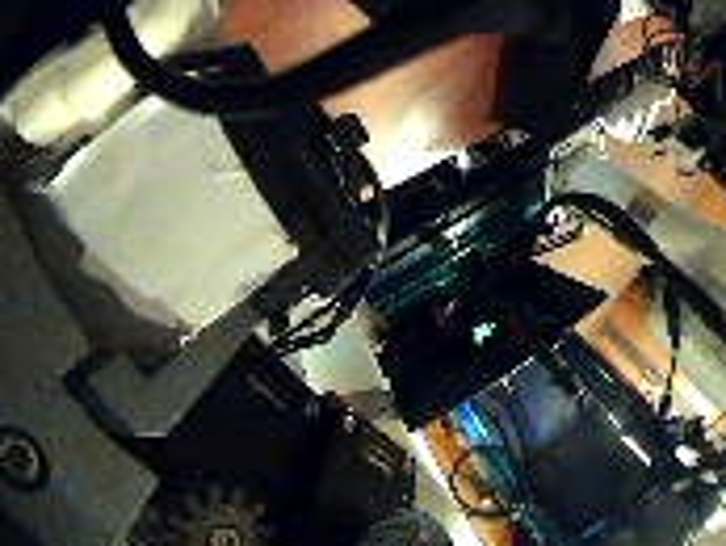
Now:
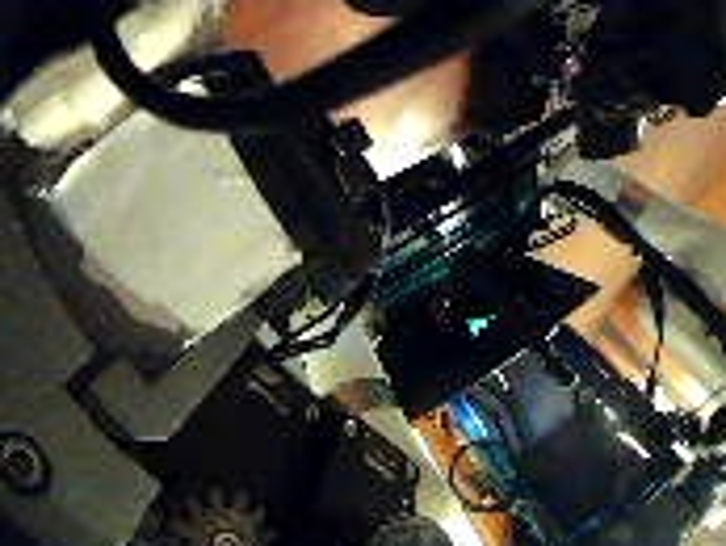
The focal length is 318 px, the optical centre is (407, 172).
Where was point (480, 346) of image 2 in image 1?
[485, 353]
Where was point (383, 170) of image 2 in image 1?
[390, 177]
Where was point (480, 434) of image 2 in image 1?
[482, 439]
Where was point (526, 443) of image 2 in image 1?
[527, 446]
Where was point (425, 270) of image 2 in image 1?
[430, 276]
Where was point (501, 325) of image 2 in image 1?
[506, 332]
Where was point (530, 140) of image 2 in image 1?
[537, 145]
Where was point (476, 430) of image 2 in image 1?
[478, 435]
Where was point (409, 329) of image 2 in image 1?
[411, 334]
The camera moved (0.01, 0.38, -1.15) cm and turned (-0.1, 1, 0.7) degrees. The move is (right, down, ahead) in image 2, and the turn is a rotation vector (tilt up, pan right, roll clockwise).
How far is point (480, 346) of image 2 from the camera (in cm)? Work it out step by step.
In image 1: (485, 353)
Lens distortion: too large to triangulate
Depth ≈ 45.6 cm
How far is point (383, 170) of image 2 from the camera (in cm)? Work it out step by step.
In image 1: (390, 177)
Lens distortion: small
Without the rotation = (390, 177) rotated by (0.1, -1, -0.7) degrees = (384, 177)
Disparity in y = 177 - 170 = 7 px, too small to triangulate
Depth ≈ 29.5 cm
